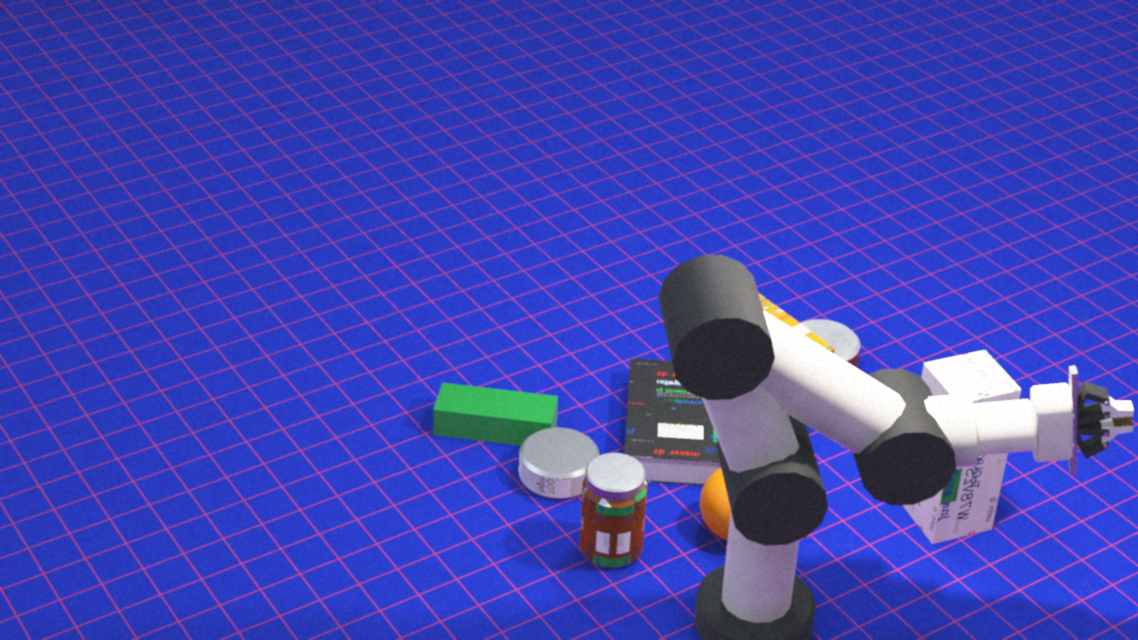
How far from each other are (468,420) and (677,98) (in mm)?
827

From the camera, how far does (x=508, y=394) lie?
7.022 feet

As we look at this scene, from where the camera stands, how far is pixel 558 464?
204.5 cm

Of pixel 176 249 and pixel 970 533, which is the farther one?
pixel 176 249

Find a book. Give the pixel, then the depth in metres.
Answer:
(668,427), 2.102 metres

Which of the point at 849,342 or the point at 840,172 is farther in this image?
the point at 840,172

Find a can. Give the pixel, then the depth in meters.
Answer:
[556,461], 2.049 meters

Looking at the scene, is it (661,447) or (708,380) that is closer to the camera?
(708,380)

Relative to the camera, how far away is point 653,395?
2148 millimetres

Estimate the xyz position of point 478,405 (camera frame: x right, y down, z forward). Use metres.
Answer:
(-0.099, 0.094, 2.122)

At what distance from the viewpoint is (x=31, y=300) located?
2.316 metres

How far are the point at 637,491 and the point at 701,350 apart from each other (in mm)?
310

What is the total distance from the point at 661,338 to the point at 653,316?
1.72 inches

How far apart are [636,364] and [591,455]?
0.171 m

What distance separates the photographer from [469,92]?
2767 millimetres

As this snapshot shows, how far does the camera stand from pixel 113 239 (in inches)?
95.63

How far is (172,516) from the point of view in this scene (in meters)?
2.011

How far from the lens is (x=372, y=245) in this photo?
243.6 centimetres

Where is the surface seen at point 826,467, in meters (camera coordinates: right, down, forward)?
(0.280, 0.160, 2.111)
